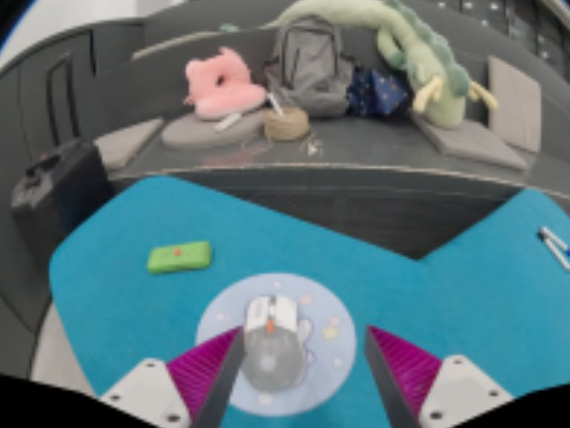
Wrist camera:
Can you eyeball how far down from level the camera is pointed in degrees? approx. 37°
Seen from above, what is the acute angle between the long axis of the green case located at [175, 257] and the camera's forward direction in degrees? approx. 86°
